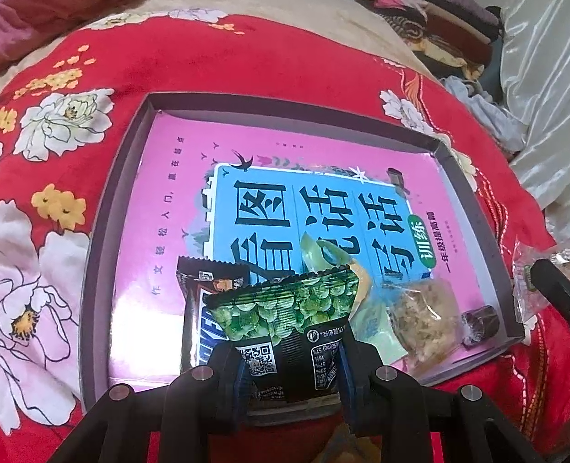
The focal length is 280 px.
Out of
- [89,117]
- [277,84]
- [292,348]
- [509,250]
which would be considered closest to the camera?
[292,348]

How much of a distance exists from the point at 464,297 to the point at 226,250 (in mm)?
194

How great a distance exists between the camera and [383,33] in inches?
27.66

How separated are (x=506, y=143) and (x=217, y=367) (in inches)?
59.28

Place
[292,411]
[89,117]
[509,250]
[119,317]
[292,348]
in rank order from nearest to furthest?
1. [292,348]
2. [292,411]
3. [119,317]
4. [89,117]
5. [509,250]

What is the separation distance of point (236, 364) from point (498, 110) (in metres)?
1.543

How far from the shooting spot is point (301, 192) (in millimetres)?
211

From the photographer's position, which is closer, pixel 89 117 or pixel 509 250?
pixel 89 117

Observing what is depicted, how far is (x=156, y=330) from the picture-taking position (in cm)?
13.5

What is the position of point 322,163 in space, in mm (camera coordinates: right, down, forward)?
(31, -58, 234)

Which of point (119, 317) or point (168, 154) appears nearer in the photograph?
point (119, 317)

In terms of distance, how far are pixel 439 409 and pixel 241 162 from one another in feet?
0.657

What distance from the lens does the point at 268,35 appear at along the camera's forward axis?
38.6cm

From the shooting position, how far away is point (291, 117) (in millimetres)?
240

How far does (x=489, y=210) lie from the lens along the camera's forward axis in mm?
264

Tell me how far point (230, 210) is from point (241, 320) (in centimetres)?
11.4

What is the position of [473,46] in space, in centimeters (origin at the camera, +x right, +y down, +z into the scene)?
(109.4, -113.2, 113.3)

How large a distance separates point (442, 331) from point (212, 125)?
232mm

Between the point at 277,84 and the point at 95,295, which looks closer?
the point at 95,295

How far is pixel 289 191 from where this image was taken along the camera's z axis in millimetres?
209

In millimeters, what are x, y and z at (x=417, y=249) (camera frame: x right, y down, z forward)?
(108, 14, 213)

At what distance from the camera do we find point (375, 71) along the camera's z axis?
422mm

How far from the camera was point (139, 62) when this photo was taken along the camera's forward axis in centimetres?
25.9
